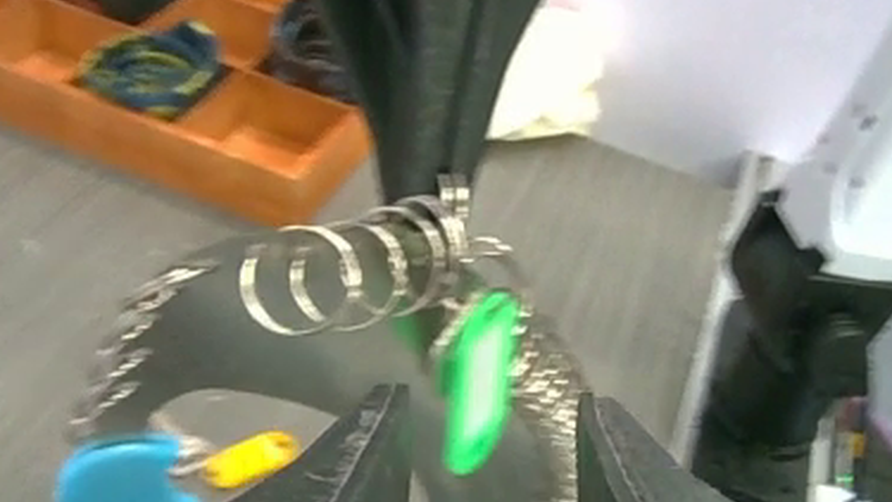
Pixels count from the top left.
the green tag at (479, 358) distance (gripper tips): 2 inches.
